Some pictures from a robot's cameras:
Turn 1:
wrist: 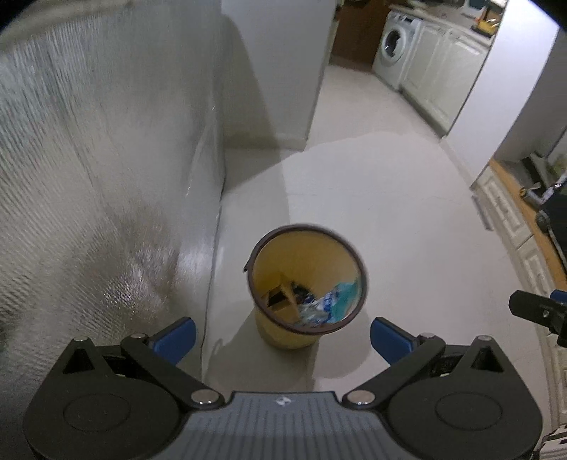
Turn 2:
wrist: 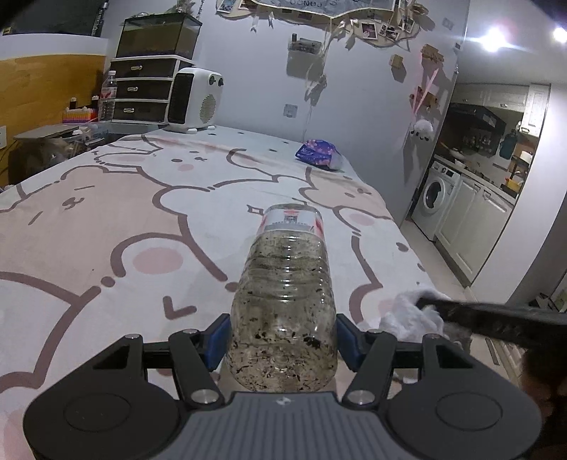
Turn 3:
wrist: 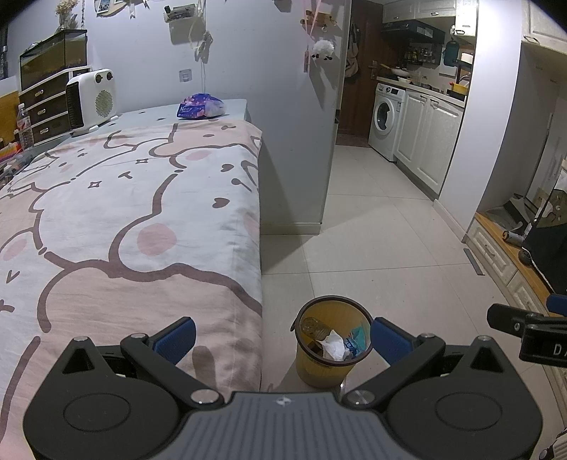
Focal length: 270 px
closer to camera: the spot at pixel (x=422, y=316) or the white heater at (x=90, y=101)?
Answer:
The white heater at (x=90, y=101).
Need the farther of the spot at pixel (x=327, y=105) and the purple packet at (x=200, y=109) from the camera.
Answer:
The spot at pixel (x=327, y=105).
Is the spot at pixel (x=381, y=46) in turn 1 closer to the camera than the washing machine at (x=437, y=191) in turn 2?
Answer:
Yes.
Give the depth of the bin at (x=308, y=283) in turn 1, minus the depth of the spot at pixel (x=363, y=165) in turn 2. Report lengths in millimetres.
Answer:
-366 millimetres.
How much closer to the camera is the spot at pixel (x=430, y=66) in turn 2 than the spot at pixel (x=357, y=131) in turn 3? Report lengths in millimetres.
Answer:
2247 millimetres.
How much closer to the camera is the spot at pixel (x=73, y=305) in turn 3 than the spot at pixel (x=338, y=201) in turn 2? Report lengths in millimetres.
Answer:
326 millimetres.
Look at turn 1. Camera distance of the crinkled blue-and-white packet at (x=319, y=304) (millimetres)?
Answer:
595 millimetres.
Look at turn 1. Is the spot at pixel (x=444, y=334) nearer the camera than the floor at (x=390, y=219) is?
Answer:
Yes.
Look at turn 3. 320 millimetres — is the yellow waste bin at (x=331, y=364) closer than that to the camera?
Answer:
No.
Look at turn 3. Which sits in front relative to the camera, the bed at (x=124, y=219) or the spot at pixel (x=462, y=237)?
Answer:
The bed at (x=124, y=219).
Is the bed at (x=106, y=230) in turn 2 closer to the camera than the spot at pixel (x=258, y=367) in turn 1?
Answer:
Yes.
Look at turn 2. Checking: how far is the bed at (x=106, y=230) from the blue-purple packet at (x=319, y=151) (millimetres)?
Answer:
615 millimetres.
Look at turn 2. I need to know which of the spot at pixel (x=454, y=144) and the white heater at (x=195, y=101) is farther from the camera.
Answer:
The spot at pixel (x=454, y=144).
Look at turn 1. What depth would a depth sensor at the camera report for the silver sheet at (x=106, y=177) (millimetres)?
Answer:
163 millimetres.
